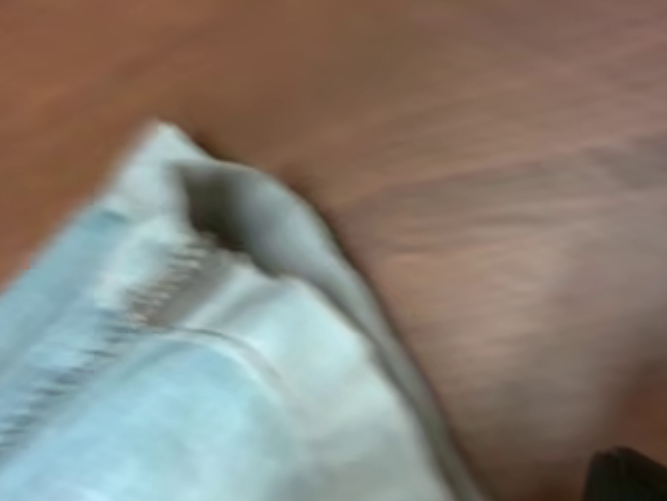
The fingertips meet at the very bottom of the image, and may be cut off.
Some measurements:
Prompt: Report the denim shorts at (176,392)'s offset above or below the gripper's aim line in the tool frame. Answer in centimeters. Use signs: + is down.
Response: 5.7

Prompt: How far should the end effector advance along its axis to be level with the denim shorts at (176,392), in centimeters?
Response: 9.6

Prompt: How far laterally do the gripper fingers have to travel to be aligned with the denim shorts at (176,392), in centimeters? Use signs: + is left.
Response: 3.3

